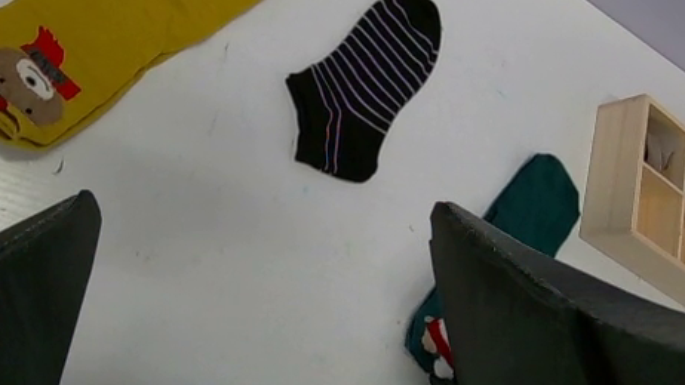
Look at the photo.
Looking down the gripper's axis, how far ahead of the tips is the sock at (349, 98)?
0.245 m

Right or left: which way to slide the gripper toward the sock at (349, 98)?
Right

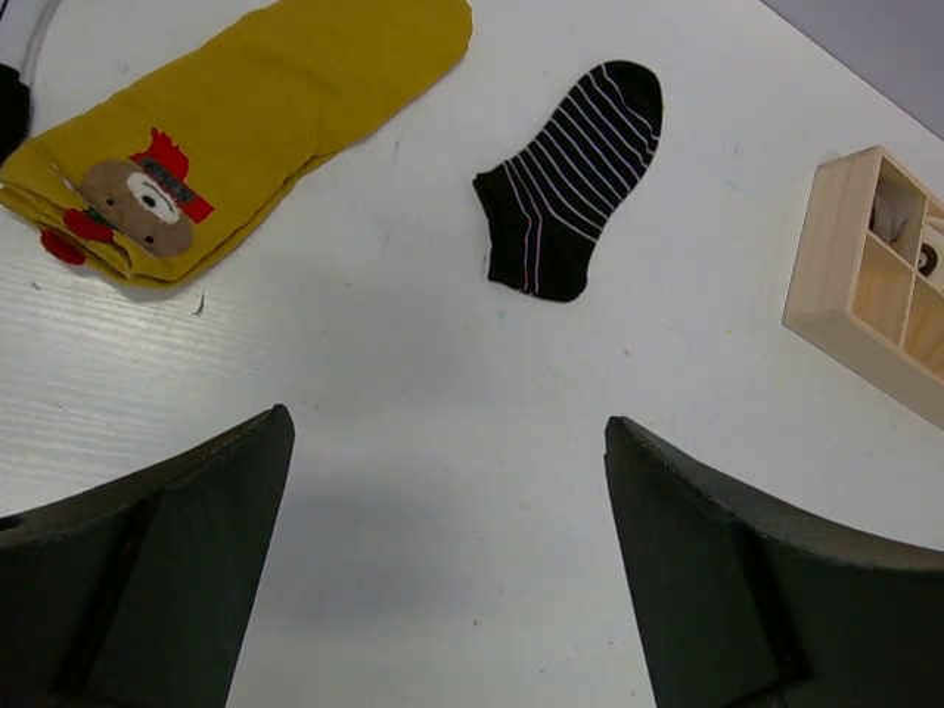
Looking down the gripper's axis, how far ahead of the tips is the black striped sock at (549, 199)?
0.246 m

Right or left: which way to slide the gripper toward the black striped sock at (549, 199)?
Right

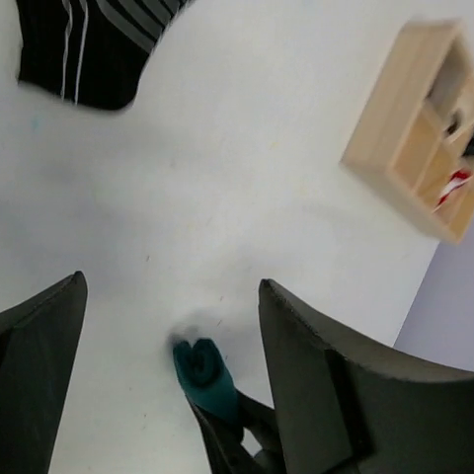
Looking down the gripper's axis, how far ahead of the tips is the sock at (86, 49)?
0.146 m

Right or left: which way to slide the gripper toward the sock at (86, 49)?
Left

